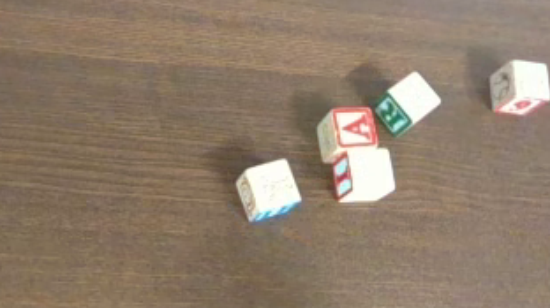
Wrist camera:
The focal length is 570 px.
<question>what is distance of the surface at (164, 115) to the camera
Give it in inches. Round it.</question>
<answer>16 in</answer>
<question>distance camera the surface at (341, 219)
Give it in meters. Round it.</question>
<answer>0.42 m</answer>
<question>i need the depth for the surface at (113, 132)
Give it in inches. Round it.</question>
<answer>16 in</answer>
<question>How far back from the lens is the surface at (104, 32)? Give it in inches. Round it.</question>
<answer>17 in</answer>
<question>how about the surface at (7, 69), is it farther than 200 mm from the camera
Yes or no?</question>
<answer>yes</answer>
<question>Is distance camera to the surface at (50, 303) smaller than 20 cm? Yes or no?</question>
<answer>no</answer>
